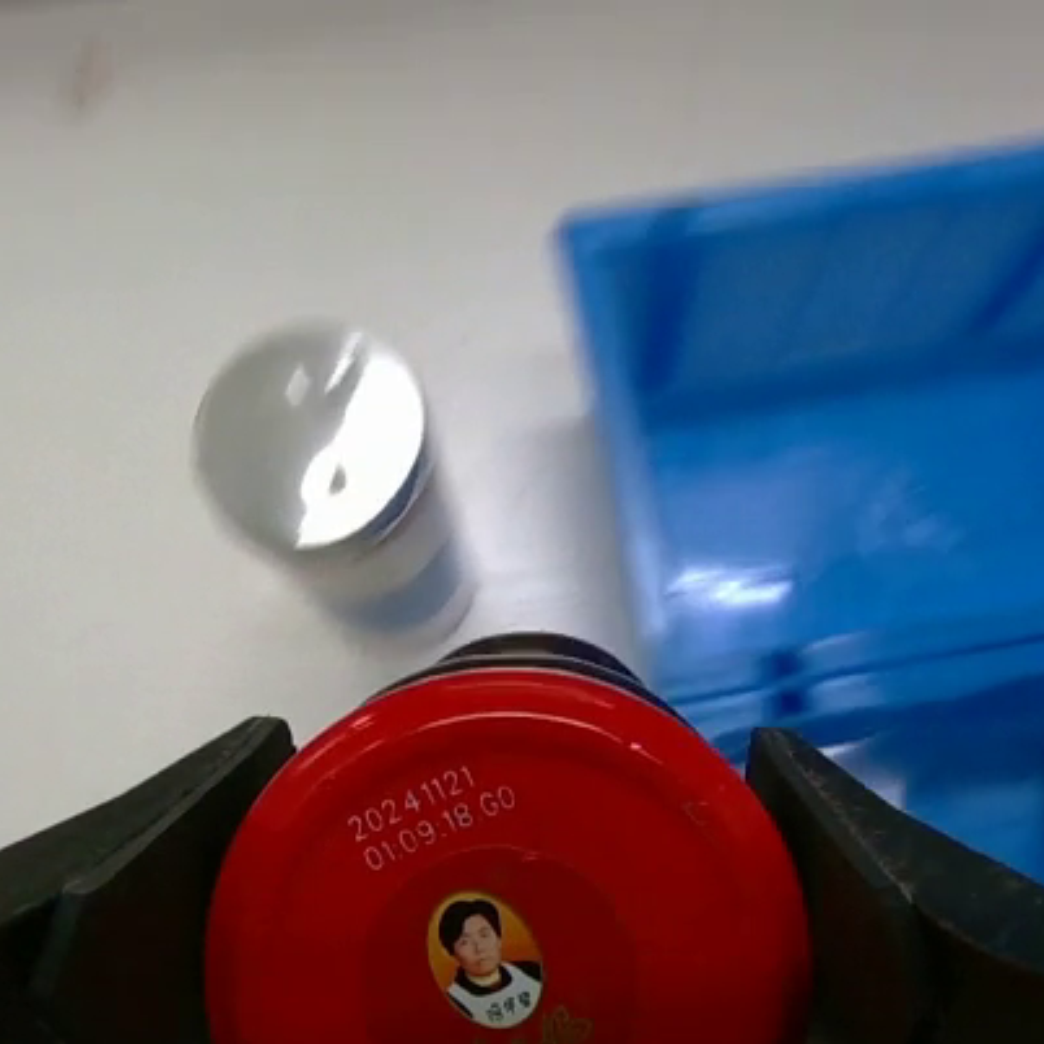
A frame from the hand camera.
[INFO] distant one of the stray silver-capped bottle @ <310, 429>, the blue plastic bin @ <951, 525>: blue plastic bin
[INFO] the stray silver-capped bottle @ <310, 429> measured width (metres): 0.05
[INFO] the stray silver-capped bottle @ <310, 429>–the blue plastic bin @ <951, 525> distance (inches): 10
